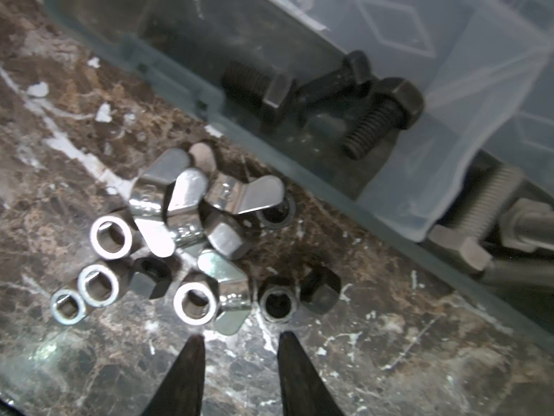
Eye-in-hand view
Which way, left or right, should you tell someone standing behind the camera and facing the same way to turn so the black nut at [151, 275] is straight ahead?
left

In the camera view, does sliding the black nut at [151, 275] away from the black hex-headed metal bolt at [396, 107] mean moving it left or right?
left

